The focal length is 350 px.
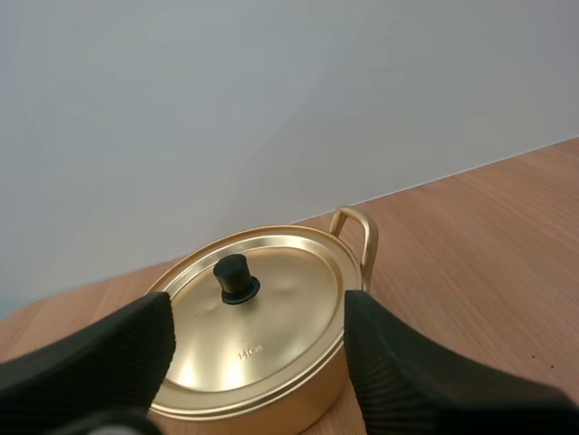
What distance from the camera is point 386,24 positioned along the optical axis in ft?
1.17

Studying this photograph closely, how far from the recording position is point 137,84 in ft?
1.15

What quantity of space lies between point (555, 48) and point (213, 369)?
1.569 ft

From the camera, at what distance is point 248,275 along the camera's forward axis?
0.774 ft

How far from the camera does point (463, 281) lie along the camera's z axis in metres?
0.30

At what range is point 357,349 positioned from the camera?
0.10 meters

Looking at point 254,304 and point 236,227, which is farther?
point 236,227

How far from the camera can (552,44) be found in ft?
1.28

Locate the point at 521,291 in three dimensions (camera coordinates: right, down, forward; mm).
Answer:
(176, 58, 272)

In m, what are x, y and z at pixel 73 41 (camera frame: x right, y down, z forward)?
(-0.206, -0.163, 0.323)

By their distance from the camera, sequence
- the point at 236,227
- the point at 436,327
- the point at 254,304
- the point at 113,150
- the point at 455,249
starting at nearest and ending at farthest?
the point at 254,304
the point at 436,327
the point at 455,249
the point at 113,150
the point at 236,227

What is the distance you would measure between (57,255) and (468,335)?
17.87 inches

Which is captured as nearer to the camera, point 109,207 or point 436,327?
point 436,327

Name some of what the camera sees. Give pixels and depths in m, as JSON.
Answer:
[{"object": "black knob", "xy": [235, 277], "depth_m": 0.228}]

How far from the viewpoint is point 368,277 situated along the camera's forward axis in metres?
0.24

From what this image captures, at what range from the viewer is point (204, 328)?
0.22m

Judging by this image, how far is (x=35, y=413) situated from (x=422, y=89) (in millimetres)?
420

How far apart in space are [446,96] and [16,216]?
51.0cm
